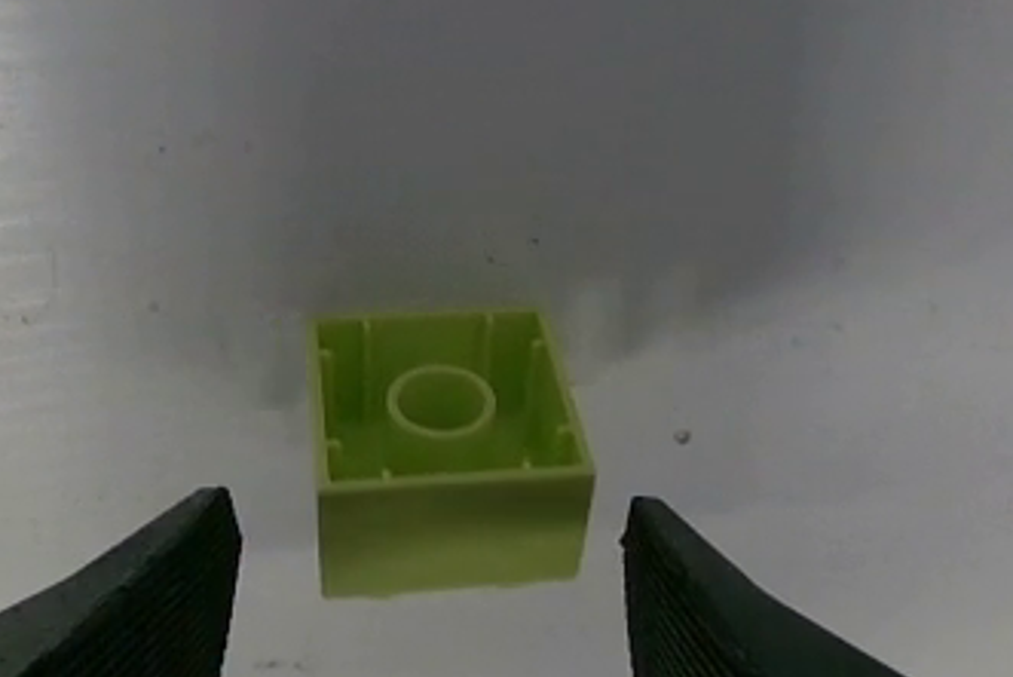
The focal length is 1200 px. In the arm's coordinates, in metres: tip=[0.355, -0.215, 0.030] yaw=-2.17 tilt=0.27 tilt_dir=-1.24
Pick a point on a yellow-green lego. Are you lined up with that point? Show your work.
Yellow-green lego: pixel (451, 448)
Where the gripper would land: (426, 511)
Gap right in the image ~ 0.003 m
Gap up in the image ~ 0.014 m
Image right, in the arm's axes = (cos(yaw), sin(yaw)) = (cos(-2.17), sin(-2.17)) = (-0.564, -0.826)
Image up, in the arm's axes = (-sin(yaw), cos(yaw)) = (0.826, -0.564)
Move = gap right * image right + gap up * image up = 0.003 * (-0.564, -0.826) + 0.014 * (0.826, -0.564) = (0.010, -0.010) m
Target = tip + move = (0.355, -0.215) + (0.010, -0.010) = (0.365, -0.225) m
Length of the move = sqrt(0.010**2 + (-0.010)**2) = 0.014 m
Lined up (within 0.02 m)? 0.014 < 0.02, so yes
